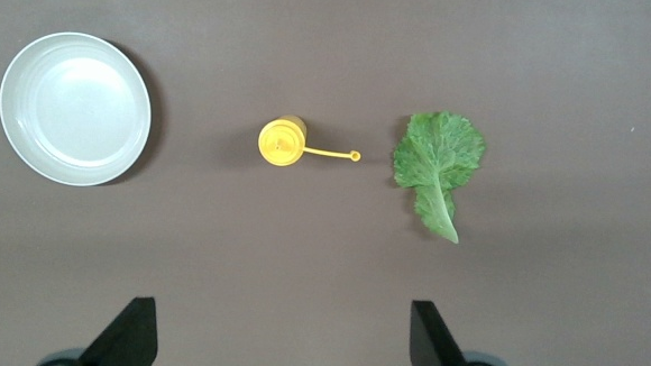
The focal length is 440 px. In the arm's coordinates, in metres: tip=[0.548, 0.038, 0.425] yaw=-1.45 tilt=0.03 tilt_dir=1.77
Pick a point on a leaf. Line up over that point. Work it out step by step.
Leaf: at (439, 153)
Spot straight below the gripper: (313, 159)
Offset right in the picture ≈ 0.164 m
Offset up in the picture ≈ 0.008 m
Picture right, in the arm's axes = (cos(yaw), sin(yaw)) = (cos(-1.45), sin(-1.45)) = (0.121, -0.993)
Picture up, in the arm's axes = (-sin(yaw), cos(yaw)) = (0.993, 0.121)
Move = offset right * picture right + offset up * picture up = 0.164 * (0.121, -0.993) + 0.008 * (0.993, 0.121) = (0.028, -0.162) m
Goal = tip + move = (0.548, 0.038) + (0.028, -0.162) = (0.576, -0.124) m
Distance to move = sqrt(0.028^2 + (-0.162)^2) = 0.164 m
Lined up to begin with (within 0.02 m)? 0.164 >= 0.02, so no
